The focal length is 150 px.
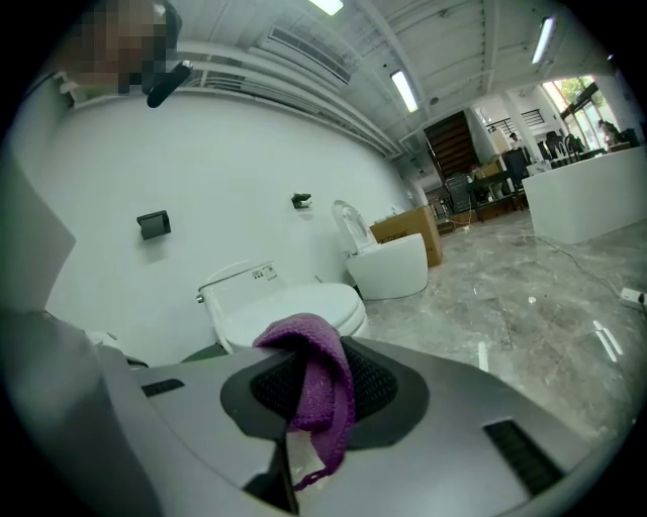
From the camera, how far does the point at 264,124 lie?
4.188 ft

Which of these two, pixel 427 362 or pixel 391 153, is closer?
pixel 427 362

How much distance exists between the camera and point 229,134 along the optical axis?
39.53 inches

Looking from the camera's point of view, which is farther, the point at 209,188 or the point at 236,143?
the point at 236,143

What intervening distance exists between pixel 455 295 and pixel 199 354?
159.5 centimetres

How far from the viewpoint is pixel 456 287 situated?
900mm

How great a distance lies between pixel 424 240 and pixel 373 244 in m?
0.589

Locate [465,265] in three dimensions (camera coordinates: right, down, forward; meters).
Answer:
(1.301, 0.052, 1.139)

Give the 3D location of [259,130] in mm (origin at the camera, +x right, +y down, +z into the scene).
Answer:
(-690, -1327, 1219)

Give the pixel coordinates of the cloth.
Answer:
(318, 379)

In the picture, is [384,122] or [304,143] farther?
[384,122]

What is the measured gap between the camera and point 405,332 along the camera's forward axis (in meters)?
0.734

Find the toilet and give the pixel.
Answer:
(288, 308)

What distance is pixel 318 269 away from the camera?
1386 mm

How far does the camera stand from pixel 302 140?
5.331 feet

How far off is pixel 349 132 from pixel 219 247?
9.821ft

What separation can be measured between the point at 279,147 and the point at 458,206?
4.125m

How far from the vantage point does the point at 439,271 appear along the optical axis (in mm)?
1299

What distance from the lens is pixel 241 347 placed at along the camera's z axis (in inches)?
8.35
